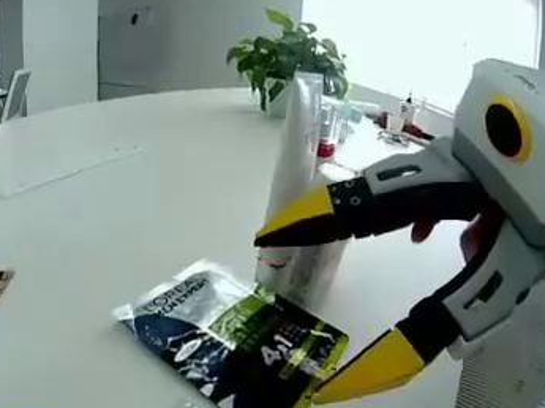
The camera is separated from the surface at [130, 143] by six hundred thirty-six millimetres.
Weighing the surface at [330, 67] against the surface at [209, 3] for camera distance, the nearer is the surface at [330, 67].
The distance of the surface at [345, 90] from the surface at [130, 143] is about seven hundred forty-eight millimetres.
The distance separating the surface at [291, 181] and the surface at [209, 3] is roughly three thousand twenty-three millimetres.
